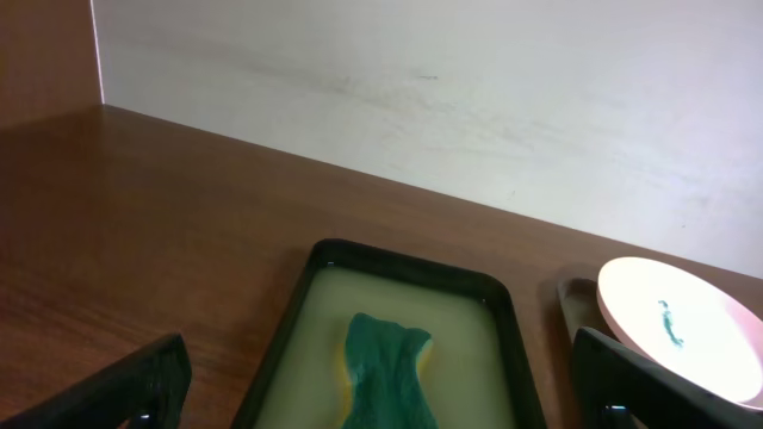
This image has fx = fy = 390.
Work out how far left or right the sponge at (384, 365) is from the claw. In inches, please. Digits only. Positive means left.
-0.1
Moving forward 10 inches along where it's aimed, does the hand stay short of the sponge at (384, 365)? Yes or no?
no
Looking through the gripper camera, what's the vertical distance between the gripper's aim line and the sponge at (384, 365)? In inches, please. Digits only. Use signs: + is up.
-5.6
